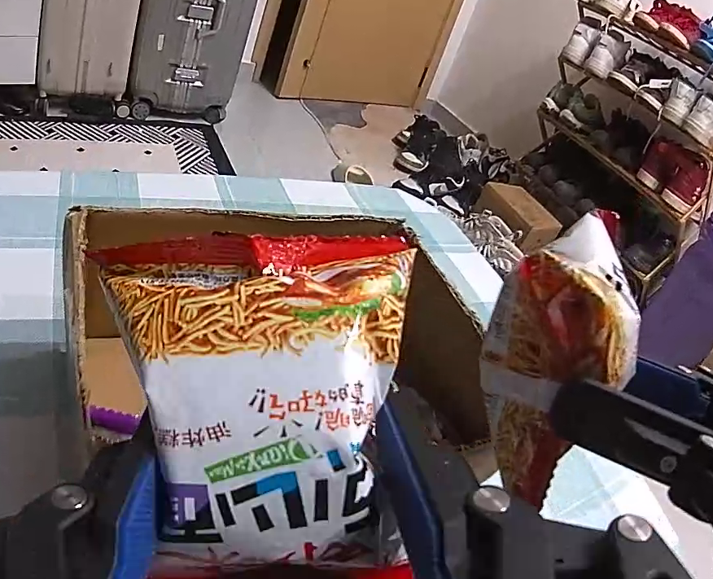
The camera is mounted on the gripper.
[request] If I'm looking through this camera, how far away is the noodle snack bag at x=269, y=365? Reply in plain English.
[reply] Approximately 9.4 centimeters.
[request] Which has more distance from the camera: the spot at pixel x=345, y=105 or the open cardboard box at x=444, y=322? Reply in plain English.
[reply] That would be the spot at pixel x=345, y=105.
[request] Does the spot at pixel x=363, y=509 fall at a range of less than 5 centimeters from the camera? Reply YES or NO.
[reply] NO
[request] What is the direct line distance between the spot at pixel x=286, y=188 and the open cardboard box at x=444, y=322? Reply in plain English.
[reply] roughly 37.1 centimeters
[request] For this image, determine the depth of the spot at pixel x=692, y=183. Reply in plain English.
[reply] Around 157.0 centimeters.
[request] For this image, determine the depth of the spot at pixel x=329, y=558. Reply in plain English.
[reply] About 9.3 centimeters from the camera.
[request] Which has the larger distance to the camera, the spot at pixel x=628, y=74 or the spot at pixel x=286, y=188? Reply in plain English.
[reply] The more distant is the spot at pixel x=628, y=74.
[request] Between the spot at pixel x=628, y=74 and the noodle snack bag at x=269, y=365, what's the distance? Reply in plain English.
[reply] 210.9 centimeters or so.
